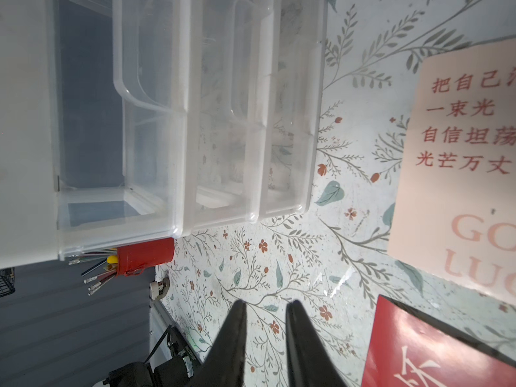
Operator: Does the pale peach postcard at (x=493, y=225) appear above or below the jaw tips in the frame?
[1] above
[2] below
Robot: 1
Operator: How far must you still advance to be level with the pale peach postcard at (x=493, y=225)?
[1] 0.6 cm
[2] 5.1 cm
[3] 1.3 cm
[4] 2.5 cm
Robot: 2
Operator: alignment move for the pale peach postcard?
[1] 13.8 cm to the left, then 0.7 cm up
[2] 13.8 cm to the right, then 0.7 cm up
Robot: 2
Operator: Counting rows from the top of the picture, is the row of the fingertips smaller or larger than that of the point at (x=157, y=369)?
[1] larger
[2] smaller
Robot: 2
